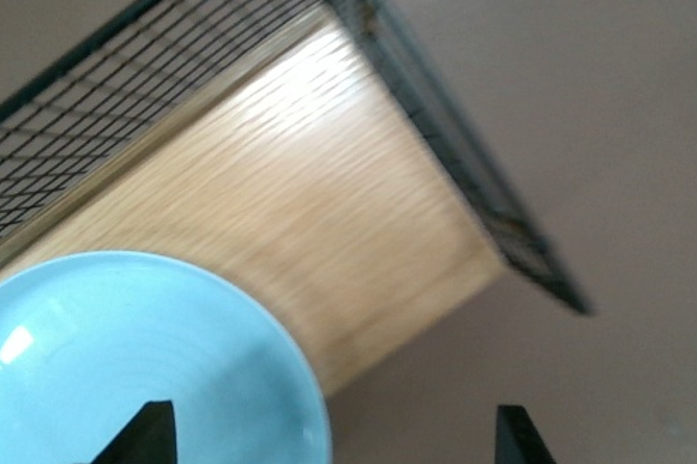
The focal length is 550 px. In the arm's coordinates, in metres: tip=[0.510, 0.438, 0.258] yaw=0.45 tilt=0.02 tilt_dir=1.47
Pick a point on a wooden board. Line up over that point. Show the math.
Wooden board: pixel (291, 182)
Spot straight below the gripper: (350, 330)
Gap right in the image ≈ -0.025 m
Gap up in the image ≈ 0.069 m
Image right, in the arm's axes = (cos(yaw), sin(yaw)) = (cos(0.45), sin(0.45)) = (0.900, 0.435)
Image up, in the arm's axes = (-sin(yaw), cos(yaw)) = (-0.435, 0.900)
Move = gap right · image right + gap up · image up = -0.025 · (0.900, 0.435) + 0.069 · (-0.435, 0.900) = (-0.053, 0.051) m
Goal = tip + move = (0.510, 0.438) + (-0.053, 0.051) = (0.457, 0.489) m
Distance to move = √((-0.053)² + 0.051²) = 0.074 m
Lined up before moving (within 0.02 m)? 0.074 ≥ 0.02, so no
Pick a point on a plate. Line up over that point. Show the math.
Plate: pixel (55, 358)
Spot straight below the gripper: (350, 330)
Gap right in the image ≈ -0.130 m
Gap up in the image ≈ -0.007 m
Image right, in the arm's axes = (cos(yaw), sin(yaw)) = (cos(0.45), sin(0.45)) = (0.900, 0.435)
Image up, in the arm's axes = (-sin(yaw), cos(yaw)) = (-0.435, 0.900)
Move = gap right · image right + gap up · image up = -0.130 · (0.900, 0.435) + (-0.007) · (-0.435, 0.900) = (-0.114, -0.063) m
Goal = tip + move = (0.510, 0.438) + (-0.114, -0.063) = (0.396, 0.375) m
Distance to move = √((-0.114)² + (-0.063)²) = 0.130 m
Lined up before moving (within 0.02 m)? 0.130 ≥ 0.02, so no
